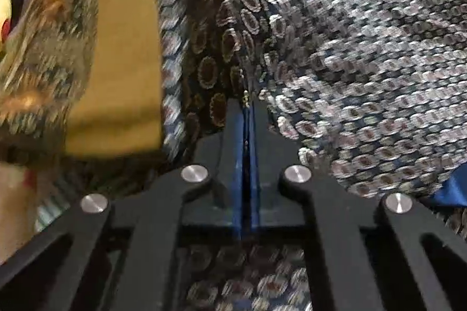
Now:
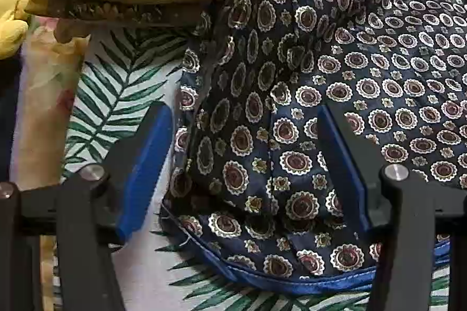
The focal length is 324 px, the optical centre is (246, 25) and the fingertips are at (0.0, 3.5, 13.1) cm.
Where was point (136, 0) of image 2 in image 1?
[75, 156]
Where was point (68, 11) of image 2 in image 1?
[10, 159]
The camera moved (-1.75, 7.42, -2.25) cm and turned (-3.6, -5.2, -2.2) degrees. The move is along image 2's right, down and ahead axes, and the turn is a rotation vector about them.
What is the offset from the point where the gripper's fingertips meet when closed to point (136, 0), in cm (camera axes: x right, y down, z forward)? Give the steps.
In image 1: (75, 156)
Lens distortion: too large to triangulate
Depth ≈ 18.4 cm
Right of the camera ≈ -6.5 cm
Down from the camera ≈ -1.5 cm
From the fingertips = (right, down, depth) - fingertips = (-6.5, -1.5, 18.4) - (0.0, 3.5, 13.1) = (-6.5, -5.0, 5.3) cm
If I closed now, would that point be between the fingertips? no
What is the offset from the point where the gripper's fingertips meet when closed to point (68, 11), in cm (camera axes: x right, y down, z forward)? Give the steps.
In image 1: (10, 159)
Lens distortion: too large to triangulate
Depth ≈ 18.2 cm
Right of the camera ≈ -11.2 cm
Down from the camera ≈ -0.9 cm
From the fingertips = (right, down, depth) - fingertips = (-11.2, -0.9, 18.2) - (0.0, 3.5, 13.1) = (-11.2, -4.4, 5.1) cm
If I closed now, would that point be between the fingertips? no
